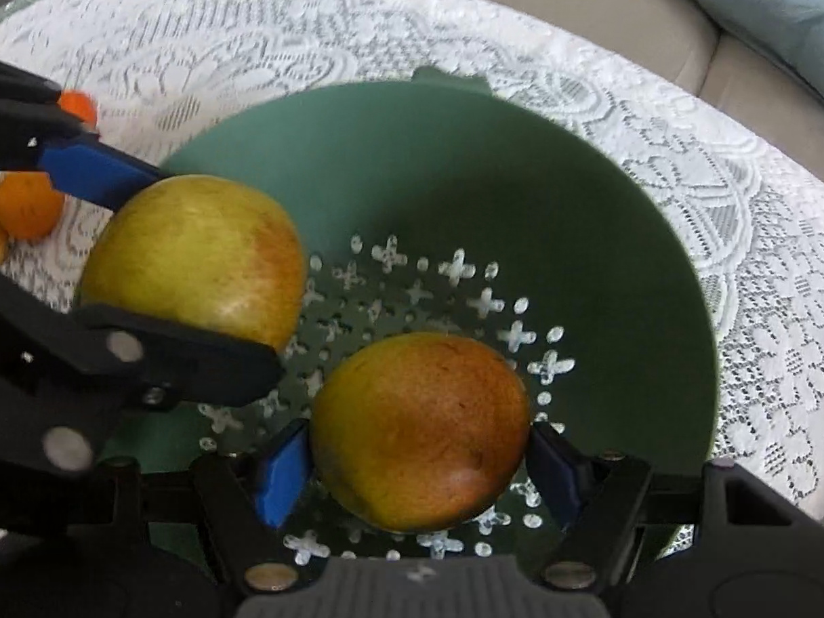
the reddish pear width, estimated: 6 cm.
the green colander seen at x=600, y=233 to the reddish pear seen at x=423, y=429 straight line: 11 cm.
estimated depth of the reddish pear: 12 cm.
